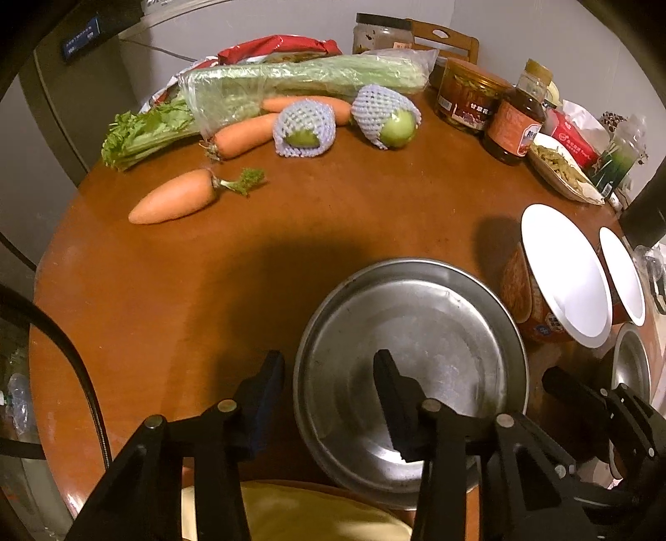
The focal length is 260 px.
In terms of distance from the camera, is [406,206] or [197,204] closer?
[197,204]

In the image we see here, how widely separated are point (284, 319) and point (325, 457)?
81mm

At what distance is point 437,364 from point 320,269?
0.094 metres

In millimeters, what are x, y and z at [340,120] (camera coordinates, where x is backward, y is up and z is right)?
(-219, 174, 10)

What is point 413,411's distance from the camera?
74 mm

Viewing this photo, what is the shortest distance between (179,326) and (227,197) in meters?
0.111

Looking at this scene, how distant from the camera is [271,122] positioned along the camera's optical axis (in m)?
0.200

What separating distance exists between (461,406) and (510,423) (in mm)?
74

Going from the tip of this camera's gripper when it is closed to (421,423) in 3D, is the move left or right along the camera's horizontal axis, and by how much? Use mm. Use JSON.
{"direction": "right", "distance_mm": 30}

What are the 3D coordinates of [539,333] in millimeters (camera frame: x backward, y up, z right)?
(-125, -28, 138)

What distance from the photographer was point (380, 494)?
9.7cm

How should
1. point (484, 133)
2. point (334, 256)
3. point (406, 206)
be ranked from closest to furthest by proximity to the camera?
1. point (334, 256)
2. point (406, 206)
3. point (484, 133)

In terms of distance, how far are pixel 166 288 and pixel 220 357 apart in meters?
0.068

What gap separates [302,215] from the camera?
7.20 inches

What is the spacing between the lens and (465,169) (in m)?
0.224

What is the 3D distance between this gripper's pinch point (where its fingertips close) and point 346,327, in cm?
2.0

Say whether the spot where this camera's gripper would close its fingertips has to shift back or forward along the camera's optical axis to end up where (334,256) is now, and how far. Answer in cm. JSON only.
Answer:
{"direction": "forward", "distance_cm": 3.8}

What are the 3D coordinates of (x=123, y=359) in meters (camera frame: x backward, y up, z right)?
(-0.130, -0.048, -0.145)

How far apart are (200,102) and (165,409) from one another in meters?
0.264

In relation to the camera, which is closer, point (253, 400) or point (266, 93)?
point (253, 400)

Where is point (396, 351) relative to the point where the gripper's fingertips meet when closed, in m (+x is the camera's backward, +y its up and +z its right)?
(-0.008, 0.000, 0.038)

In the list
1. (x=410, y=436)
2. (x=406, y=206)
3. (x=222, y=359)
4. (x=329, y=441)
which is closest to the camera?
(x=410, y=436)

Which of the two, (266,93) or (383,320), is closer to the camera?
(383,320)

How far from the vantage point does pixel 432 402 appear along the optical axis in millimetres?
76

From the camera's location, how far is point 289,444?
119mm

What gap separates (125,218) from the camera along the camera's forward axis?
18.2 cm

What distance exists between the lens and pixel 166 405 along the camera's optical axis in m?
0.121
